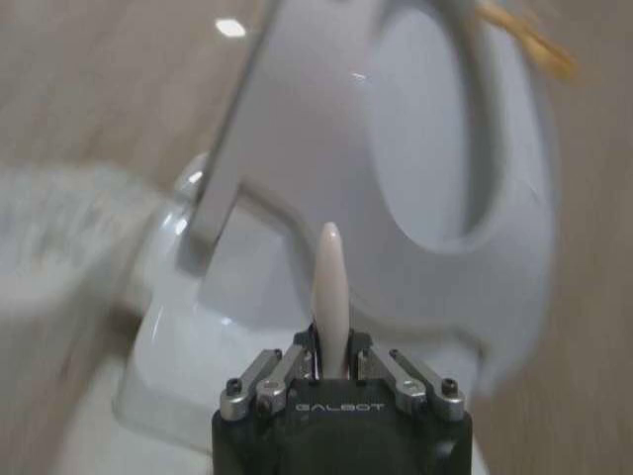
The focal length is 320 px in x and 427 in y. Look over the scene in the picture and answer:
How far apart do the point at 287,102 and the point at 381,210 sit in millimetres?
115

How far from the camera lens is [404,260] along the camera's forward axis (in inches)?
12.94

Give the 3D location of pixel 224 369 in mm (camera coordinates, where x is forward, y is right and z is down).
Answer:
(255, -75, 75)

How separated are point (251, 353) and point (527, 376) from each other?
24.82 inches

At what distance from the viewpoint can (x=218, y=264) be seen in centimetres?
28.5

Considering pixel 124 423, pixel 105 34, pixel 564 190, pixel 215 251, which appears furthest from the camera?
pixel 564 190

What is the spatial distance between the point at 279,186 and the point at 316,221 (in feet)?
0.133

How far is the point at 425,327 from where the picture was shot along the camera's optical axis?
0.358 metres

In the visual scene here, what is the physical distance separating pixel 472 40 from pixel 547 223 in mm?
215

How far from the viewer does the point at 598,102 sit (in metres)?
0.721

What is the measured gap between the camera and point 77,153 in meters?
0.506

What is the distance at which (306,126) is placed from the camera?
0.279 metres

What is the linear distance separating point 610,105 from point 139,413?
3.118 feet

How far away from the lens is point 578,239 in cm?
65.8

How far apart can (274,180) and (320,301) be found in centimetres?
12.9

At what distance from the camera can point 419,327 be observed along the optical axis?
1.166 feet

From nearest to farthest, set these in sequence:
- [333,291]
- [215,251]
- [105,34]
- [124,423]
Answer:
1. [333,291]
2. [124,423]
3. [215,251]
4. [105,34]

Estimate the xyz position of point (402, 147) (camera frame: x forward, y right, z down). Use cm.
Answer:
(39.3, 10.2, -8.8)

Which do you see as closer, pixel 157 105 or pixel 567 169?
pixel 157 105

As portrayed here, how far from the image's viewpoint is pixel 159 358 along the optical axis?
0.234 m

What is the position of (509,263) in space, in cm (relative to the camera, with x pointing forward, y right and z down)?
(37.6, 22.5, 1.7)

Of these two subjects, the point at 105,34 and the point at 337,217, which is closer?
the point at 337,217

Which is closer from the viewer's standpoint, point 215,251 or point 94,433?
point 94,433
